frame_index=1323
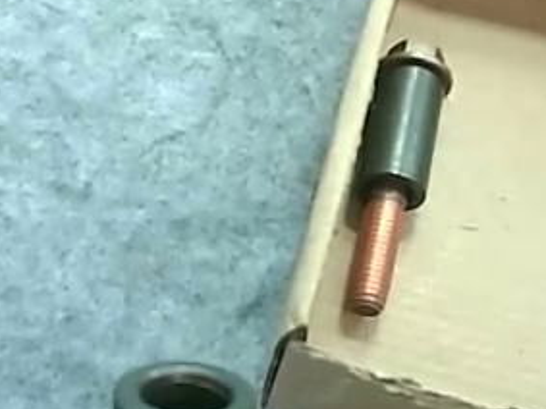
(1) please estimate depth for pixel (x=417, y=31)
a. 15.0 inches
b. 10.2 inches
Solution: b.
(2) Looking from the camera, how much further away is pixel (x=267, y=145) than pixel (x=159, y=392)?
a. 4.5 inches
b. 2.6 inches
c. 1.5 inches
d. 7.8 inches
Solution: a.
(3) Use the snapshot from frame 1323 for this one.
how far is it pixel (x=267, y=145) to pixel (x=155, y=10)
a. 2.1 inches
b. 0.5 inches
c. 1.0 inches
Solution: a.
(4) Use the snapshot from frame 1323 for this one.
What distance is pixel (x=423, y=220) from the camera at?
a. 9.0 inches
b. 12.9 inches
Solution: a.
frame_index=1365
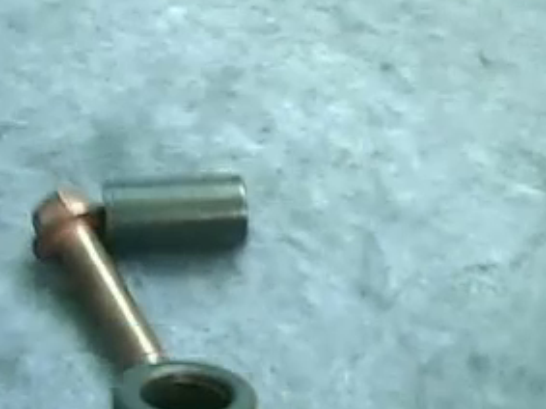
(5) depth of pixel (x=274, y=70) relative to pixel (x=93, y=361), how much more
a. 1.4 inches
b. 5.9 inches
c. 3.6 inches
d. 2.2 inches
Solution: d.
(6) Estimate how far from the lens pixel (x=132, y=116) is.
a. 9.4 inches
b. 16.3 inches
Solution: a.
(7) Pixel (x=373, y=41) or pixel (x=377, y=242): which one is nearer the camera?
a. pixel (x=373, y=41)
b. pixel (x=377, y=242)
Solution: b.
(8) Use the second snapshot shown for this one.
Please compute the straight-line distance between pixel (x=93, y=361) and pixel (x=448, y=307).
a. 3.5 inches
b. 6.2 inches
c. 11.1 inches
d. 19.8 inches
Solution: a.
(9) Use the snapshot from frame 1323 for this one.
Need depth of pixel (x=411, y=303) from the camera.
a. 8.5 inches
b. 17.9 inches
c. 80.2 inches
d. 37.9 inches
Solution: a.
